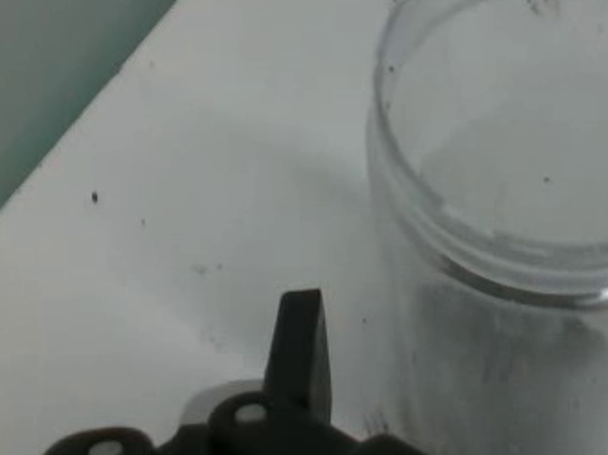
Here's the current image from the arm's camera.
Prompt: Is the spot at (138, 329) less than 20 centimetres out from the lens?
Response: no

Prompt: How far is the spot at (85, 164) from where the picture was taken?
Response: about 37.8 centimetres

Prompt: Find the distance between the spot at (177, 83) and the camera.
Response: about 38.8 centimetres

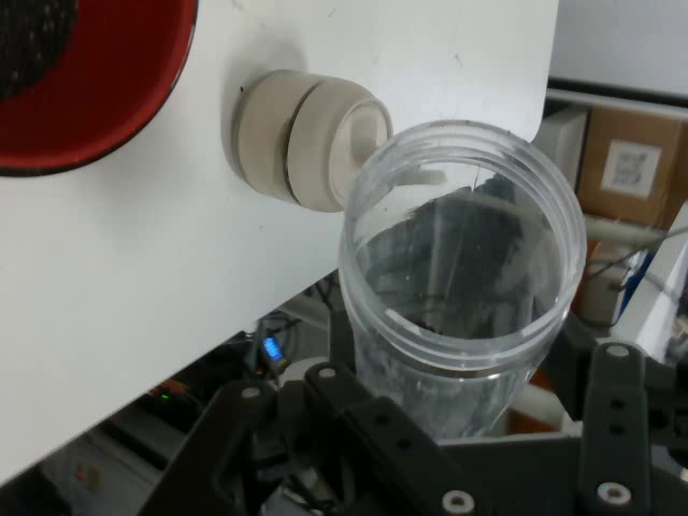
Prompt: Is the spot at (337, 184) less than 90 centimetres out from the lens?
Response: yes

Prompt: How far is the spot at (595, 248) from where the picture was taken?
Response: about 129.8 centimetres

Prompt: Find the distance between the spot at (334, 131) and the camera.
Response: about 36.7 centimetres

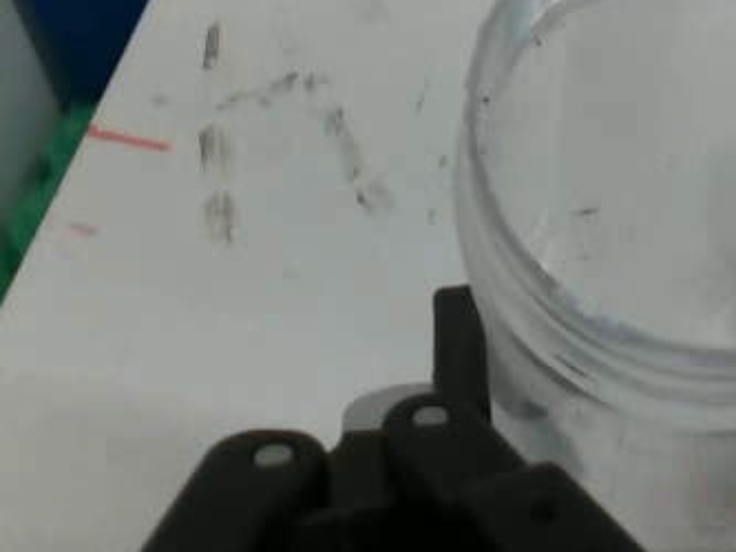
Prompt: Is the spot at (217, 546) less than 6 centimetres out from the lens?
Response: no

Prompt: How far is the spot at (436, 460) from where the picture was taken?
Response: about 13.9 centimetres

Prompt: Find the distance between the spot at (160, 38) and the camera.
Response: about 53.0 centimetres

